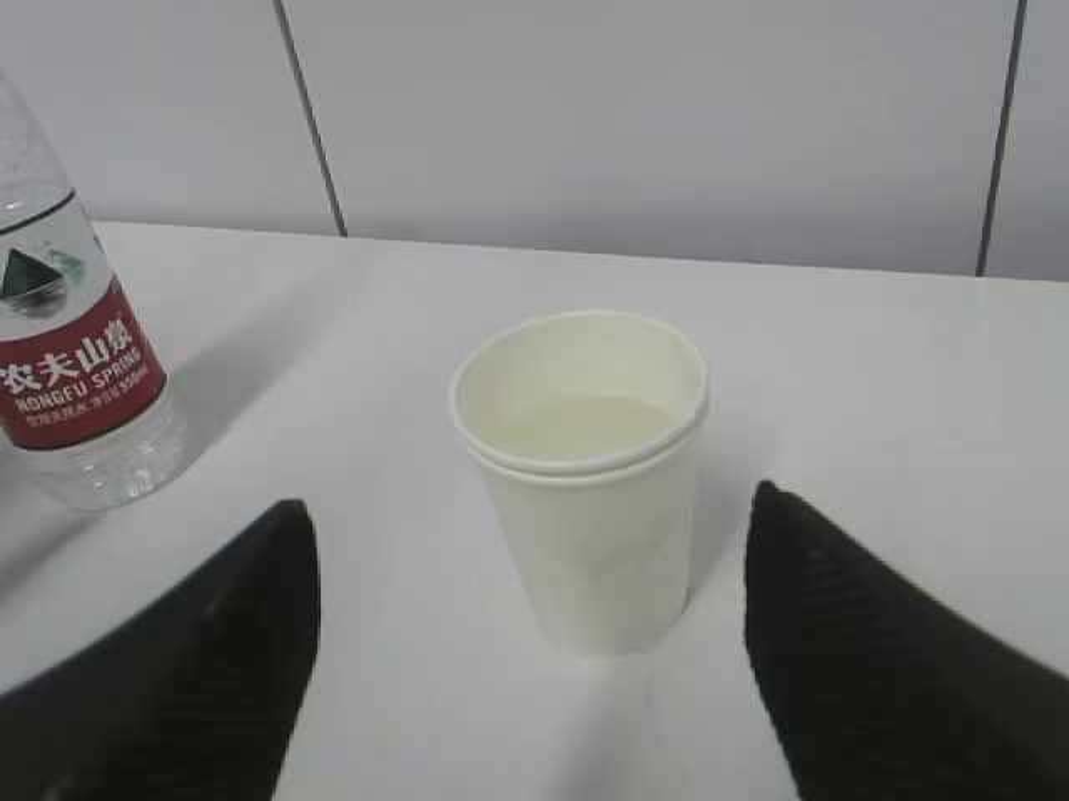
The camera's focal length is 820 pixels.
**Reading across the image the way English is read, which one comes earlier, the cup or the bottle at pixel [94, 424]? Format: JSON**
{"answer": "the bottle"}

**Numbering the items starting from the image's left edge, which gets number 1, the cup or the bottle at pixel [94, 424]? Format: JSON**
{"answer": "the bottle"}

